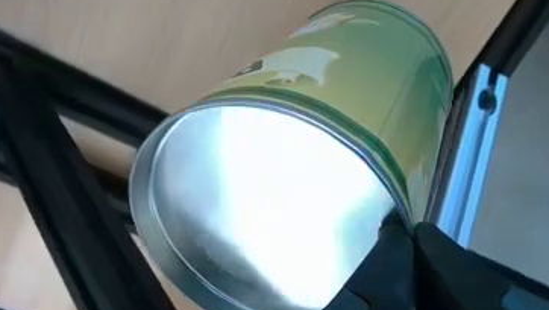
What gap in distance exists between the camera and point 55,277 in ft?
1.163

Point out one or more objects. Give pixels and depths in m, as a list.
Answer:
- black rail [536,14]: 0.239 m
- can [310,170]: 0.116 m

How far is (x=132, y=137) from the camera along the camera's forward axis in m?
0.268

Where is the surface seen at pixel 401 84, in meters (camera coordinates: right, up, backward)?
(0.033, 0.018, -0.125)

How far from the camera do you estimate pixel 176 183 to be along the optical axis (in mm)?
125

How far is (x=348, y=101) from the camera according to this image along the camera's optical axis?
105 mm

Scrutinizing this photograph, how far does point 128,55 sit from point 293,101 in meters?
0.158

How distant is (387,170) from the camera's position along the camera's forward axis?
9.8 centimetres

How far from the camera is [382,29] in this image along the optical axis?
147 millimetres

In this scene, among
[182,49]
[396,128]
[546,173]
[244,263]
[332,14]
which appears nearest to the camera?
[396,128]

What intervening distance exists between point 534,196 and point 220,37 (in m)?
1.081

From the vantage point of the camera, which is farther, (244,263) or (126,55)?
(126,55)

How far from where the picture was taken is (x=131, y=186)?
12.2 centimetres

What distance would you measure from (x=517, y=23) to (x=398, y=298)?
22.5cm

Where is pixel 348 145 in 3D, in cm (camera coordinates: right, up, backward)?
(1.5, 0.2, -9.6)

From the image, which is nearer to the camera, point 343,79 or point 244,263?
point 343,79

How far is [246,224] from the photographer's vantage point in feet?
0.422

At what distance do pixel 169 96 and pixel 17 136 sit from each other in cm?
6.4
